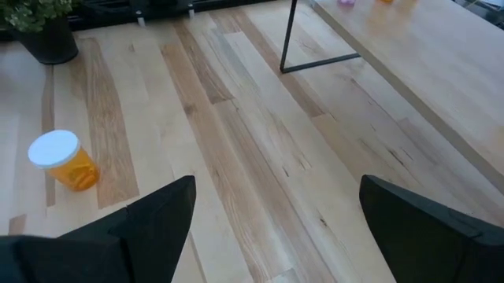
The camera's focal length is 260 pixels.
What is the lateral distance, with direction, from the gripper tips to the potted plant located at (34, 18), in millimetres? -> Left by 304 mm.
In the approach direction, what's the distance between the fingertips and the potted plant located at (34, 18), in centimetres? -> 27.6 cm.
